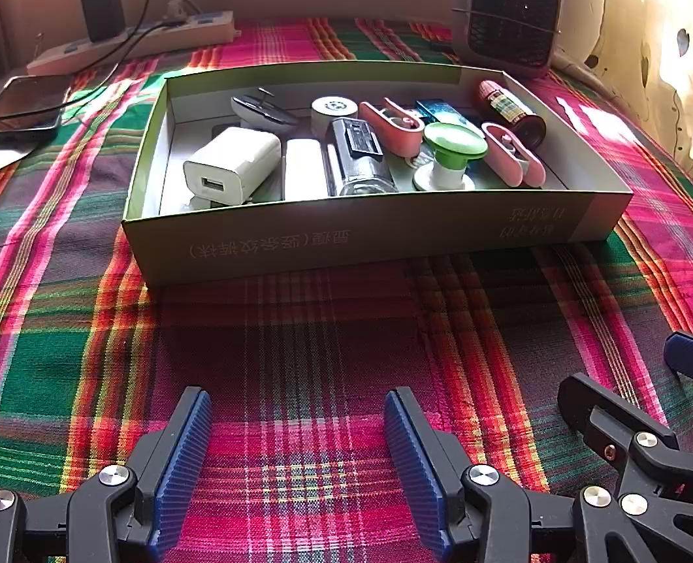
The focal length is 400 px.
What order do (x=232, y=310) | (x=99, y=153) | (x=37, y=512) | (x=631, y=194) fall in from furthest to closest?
(x=99, y=153) > (x=631, y=194) > (x=232, y=310) > (x=37, y=512)

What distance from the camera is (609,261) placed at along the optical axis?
18.9 centimetres

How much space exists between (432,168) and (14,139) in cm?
29.1

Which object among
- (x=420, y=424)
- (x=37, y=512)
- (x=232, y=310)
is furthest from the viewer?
(x=232, y=310)

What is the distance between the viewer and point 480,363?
0.467 feet

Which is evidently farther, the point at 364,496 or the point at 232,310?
the point at 232,310

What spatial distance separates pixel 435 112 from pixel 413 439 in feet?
0.680

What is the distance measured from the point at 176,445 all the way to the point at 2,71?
0.674 metres

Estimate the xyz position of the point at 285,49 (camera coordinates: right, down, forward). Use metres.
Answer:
(-0.056, -0.239, 0.362)

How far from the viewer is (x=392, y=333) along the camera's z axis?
0.483 feet

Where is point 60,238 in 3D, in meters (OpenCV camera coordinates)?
(-0.142, -0.023, 0.164)

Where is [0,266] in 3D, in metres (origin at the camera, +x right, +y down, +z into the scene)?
(-0.176, -0.010, 0.150)

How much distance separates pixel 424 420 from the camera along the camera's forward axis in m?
0.099

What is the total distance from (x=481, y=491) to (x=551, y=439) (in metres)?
0.070

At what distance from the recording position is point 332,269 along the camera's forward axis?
0.536 feet

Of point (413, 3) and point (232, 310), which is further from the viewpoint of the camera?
point (413, 3)

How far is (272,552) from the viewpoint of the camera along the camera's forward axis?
9.4cm

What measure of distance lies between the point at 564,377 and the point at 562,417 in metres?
0.018

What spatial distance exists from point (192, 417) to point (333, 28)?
0.491 metres

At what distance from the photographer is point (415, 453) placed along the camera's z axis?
0.291 feet

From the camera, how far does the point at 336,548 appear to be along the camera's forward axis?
0.317ft

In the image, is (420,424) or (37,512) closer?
(37,512)

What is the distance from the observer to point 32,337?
0.128 metres
